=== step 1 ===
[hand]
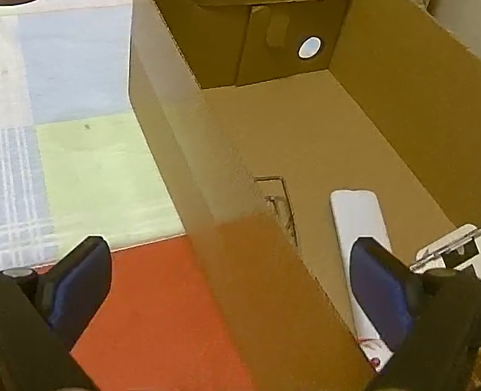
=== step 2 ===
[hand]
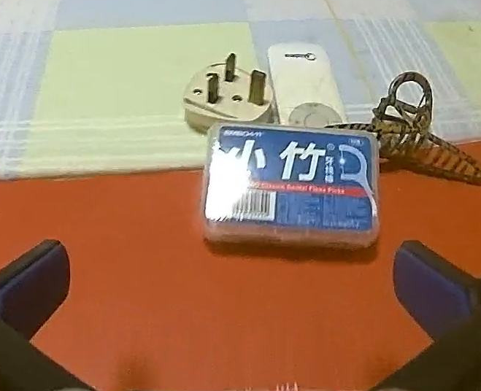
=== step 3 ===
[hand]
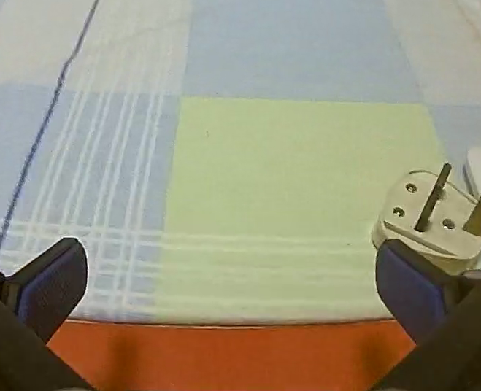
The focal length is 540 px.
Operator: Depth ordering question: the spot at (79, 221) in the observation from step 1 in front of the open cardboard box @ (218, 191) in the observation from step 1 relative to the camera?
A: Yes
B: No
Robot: B
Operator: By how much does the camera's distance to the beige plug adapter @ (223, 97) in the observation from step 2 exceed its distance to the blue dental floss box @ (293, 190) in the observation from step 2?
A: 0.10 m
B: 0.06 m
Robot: B
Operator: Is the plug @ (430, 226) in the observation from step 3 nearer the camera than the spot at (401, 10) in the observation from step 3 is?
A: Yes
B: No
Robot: A
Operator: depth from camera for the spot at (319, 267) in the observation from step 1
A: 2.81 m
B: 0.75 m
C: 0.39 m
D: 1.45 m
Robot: C
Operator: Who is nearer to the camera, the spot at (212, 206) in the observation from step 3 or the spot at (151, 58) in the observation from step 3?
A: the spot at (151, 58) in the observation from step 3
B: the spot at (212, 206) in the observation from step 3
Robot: B
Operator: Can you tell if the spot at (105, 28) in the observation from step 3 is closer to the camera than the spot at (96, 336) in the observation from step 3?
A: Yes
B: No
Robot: B
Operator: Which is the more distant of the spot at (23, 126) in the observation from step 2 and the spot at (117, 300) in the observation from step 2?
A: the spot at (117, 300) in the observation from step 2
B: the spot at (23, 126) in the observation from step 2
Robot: B
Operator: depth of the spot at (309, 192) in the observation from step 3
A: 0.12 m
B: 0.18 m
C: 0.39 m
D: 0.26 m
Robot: D
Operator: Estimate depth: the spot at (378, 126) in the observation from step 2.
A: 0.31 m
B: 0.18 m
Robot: A
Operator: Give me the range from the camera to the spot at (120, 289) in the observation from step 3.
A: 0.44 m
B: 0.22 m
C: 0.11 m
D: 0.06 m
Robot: B
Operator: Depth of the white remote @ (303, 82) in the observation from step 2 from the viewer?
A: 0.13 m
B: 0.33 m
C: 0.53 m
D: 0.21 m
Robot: B
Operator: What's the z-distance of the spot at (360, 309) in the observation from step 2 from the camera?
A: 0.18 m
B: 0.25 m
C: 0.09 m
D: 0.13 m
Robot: B
